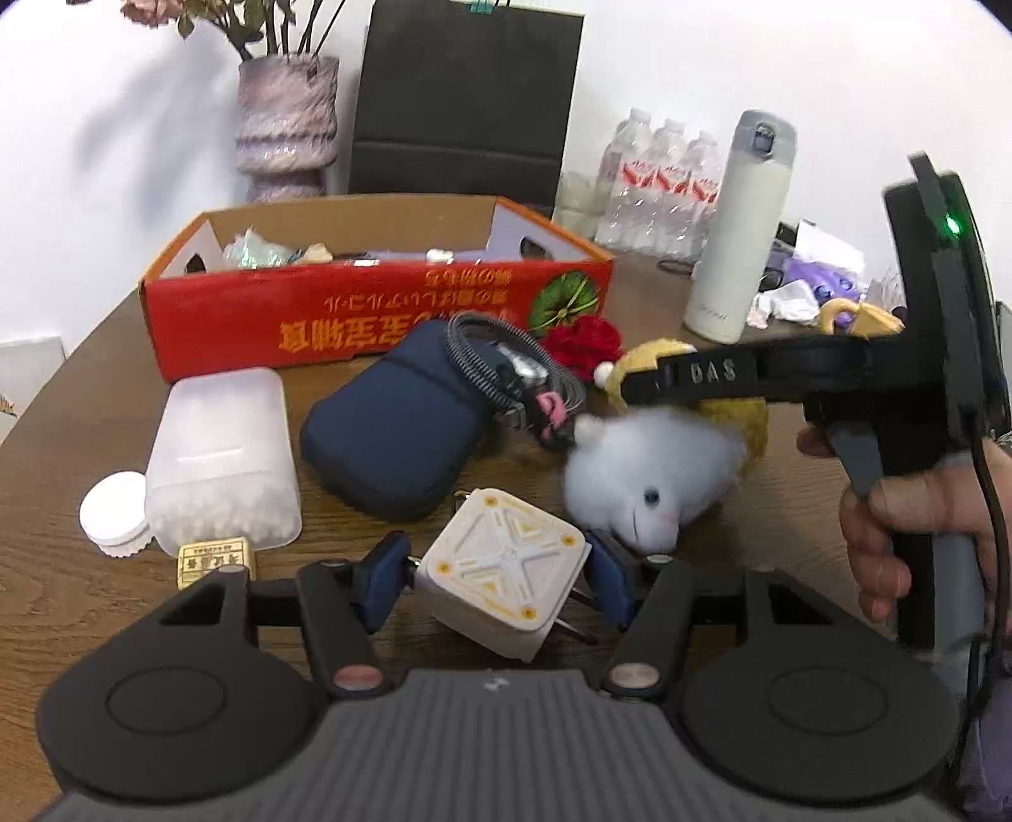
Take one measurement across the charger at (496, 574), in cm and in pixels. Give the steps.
Real span ~ 4.3 cm
Endpoints: (463, 635), (535, 506)
Span in the image = sqrt((535 - 463)**2 + (635 - 506)**2) = 148 px
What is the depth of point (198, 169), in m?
0.497
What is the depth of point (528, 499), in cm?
22.2
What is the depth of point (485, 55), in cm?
42.1
